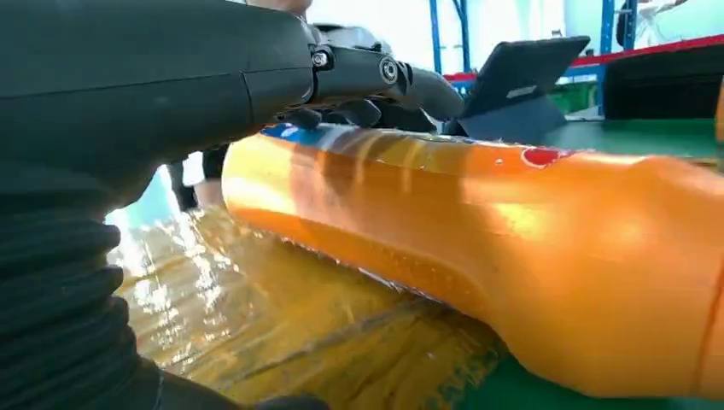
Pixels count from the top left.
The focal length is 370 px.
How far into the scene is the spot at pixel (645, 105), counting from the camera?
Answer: around 56.7 cm
